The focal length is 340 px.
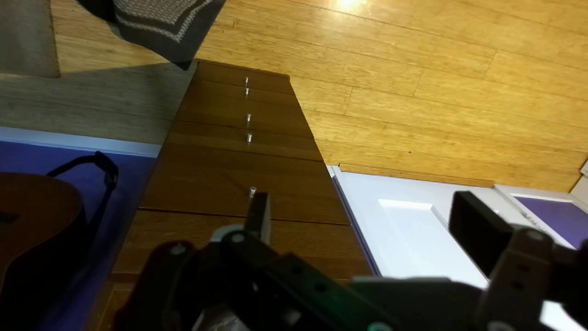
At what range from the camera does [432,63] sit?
4.597ft

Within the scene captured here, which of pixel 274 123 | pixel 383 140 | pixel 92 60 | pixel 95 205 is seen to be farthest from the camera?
pixel 383 140

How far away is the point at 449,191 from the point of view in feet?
5.392

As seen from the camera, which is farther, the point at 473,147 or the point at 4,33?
the point at 473,147

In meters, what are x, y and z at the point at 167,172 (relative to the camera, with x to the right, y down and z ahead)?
(-0.229, 0.008, 0.602)

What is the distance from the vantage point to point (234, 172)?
25.52 inches

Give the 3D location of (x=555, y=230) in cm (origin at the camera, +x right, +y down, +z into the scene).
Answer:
(117.3, 28.1, 153.0)

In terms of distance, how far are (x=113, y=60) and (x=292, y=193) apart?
1044mm

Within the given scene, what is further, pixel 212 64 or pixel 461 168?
pixel 461 168

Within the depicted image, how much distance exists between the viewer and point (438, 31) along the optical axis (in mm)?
1341

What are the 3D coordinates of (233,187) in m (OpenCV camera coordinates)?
(-0.112, 0.035, 0.602)

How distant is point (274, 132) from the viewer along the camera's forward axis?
0.842m

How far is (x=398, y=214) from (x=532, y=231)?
1325 millimetres

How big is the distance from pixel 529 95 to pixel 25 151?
2.109 meters

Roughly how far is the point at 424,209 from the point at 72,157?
4.705ft

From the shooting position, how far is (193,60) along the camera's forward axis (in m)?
1.265

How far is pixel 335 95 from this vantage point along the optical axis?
1.407 meters

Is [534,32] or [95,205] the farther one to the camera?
[534,32]

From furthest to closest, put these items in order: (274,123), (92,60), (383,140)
(383,140)
(92,60)
(274,123)

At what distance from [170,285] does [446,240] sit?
1377 mm

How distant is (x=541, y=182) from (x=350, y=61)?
4.252 feet

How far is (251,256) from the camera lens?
10.8 cm

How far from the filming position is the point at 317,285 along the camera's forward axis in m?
0.088
